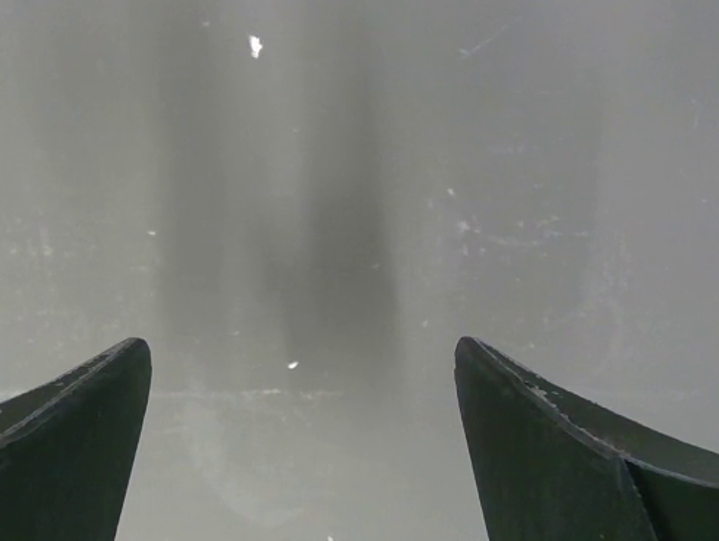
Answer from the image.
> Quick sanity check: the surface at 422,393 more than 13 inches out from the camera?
No.
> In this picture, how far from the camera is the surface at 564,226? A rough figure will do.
20 centimetres.
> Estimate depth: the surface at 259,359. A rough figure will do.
20 centimetres.
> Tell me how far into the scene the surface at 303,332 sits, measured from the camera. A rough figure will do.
20 centimetres.
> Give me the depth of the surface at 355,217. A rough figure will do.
19 centimetres.
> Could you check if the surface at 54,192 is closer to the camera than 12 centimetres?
No.
